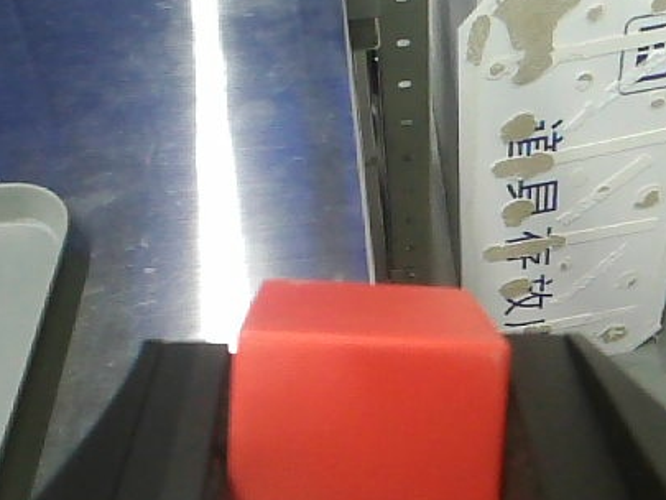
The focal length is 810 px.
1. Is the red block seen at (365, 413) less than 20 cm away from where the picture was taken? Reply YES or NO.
YES
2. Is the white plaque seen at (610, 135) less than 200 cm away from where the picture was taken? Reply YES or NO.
YES
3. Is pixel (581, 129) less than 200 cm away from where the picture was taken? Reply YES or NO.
YES
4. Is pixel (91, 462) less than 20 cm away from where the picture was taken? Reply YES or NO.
YES
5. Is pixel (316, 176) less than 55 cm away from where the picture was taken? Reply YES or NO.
YES
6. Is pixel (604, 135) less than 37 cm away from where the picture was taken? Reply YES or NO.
NO
